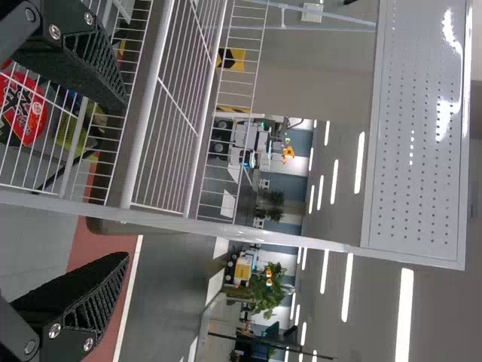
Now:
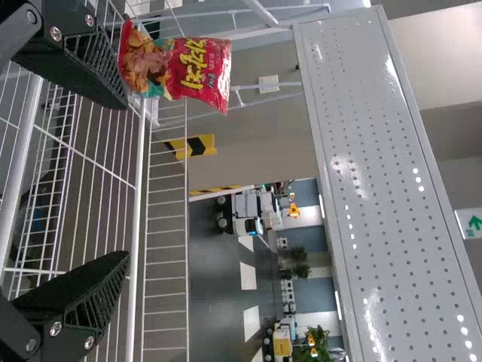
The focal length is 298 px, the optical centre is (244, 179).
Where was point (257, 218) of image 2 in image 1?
[253, 151]
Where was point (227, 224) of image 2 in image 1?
[223, 150]
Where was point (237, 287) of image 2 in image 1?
[217, 211]
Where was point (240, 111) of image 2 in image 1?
[279, 33]
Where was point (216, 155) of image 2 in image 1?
[243, 72]
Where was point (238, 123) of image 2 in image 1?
[273, 45]
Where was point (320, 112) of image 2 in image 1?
[390, 35]
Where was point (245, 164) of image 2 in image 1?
[266, 90]
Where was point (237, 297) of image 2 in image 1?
[213, 222]
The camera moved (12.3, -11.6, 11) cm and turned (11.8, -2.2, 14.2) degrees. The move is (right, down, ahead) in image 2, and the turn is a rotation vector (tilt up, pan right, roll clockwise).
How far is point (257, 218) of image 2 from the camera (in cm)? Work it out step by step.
Same point in image 1: (253, 151)
Lens distortion: small
Without the rotation = (253, 151) rotated by (-11.8, 2.2, -14.2) degrees = (265, 209)
Shift in y = 209 − 218 = -9 px, too small to triangulate
Depth ≈ 461.2 cm
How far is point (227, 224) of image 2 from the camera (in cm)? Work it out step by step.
Same point in image 1: (223, 150)
Lens distortion: small
Without the rotation = (223, 150) rotated by (-11.8, 2.2, -14.2) degrees = (235, 216)
Shift in x = 235 − 227 = 8 px, too small to triangulate
Depth ≈ 478.1 cm
